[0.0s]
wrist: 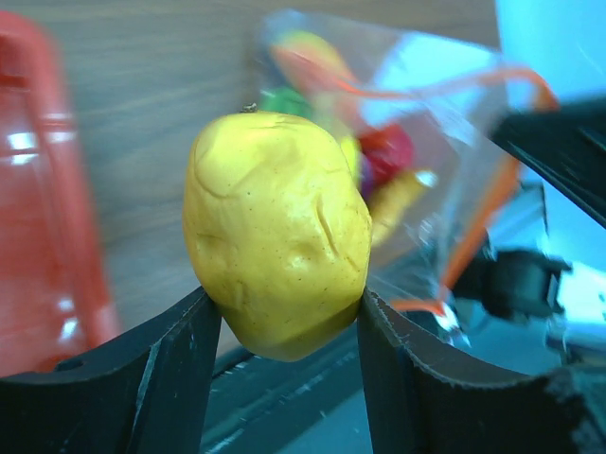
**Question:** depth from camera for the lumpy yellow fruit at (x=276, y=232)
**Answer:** roughly 0.105 meters

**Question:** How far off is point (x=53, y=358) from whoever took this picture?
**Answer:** roughly 0.273 meters

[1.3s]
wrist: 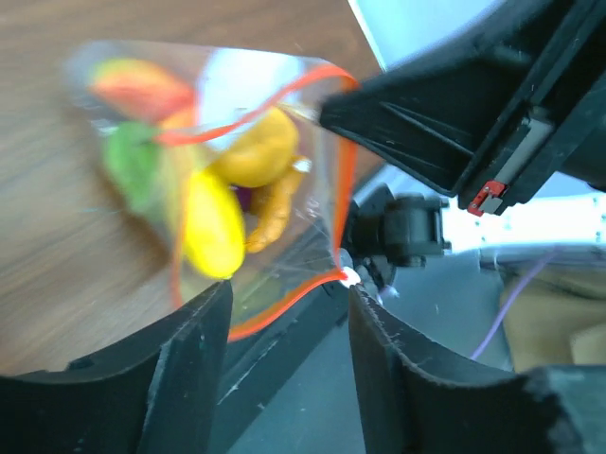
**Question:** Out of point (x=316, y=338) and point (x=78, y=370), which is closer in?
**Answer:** point (x=78, y=370)

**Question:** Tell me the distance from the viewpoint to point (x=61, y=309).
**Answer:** roughly 0.327 meters

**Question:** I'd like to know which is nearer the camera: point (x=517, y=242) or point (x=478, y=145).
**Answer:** point (x=478, y=145)

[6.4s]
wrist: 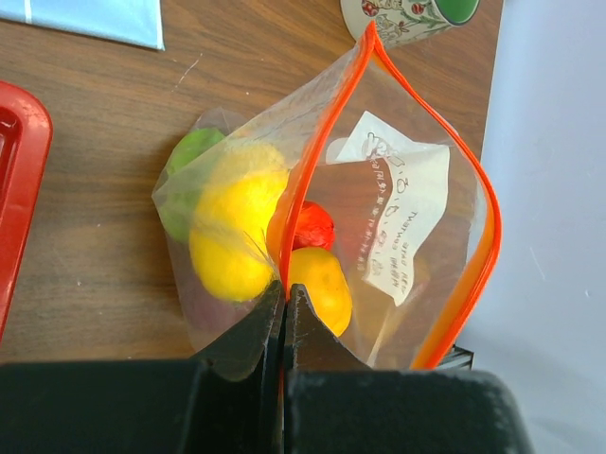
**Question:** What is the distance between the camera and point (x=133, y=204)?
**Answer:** roughly 0.300 meters

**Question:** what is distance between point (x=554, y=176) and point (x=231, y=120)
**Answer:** roughly 0.547 meters

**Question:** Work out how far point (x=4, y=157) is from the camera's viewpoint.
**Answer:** roughly 0.217 meters

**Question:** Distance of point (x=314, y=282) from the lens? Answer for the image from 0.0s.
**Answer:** roughly 0.113 meters

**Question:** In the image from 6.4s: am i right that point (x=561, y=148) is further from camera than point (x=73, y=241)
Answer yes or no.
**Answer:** yes

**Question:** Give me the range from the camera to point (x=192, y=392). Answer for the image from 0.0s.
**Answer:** roughly 0.104 meters

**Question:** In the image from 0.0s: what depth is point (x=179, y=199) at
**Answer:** roughly 0.322 meters

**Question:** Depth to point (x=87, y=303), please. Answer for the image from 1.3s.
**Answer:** roughly 0.340 meters

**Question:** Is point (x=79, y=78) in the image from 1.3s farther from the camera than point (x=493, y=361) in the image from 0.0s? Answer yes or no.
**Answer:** no

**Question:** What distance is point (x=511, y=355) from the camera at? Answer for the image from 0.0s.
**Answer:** roughly 0.645 meters

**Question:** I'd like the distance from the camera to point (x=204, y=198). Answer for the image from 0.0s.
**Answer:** roughly 0.106 meters

